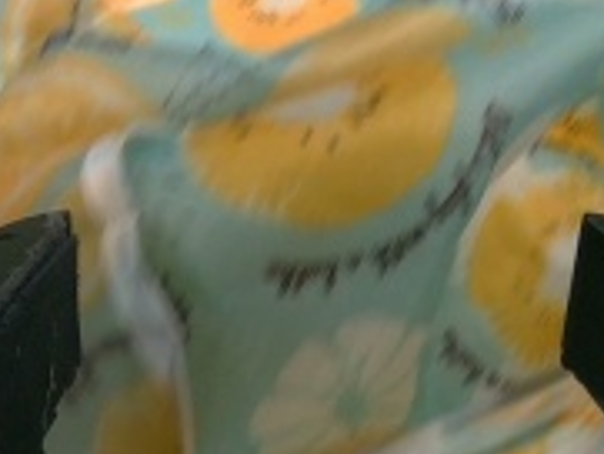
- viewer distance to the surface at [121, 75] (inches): 5.3
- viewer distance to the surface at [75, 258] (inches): 4.4
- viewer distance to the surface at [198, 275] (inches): 4.7
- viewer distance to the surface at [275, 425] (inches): 5.4
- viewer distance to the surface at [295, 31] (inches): 9.0
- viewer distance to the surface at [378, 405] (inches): 5.8
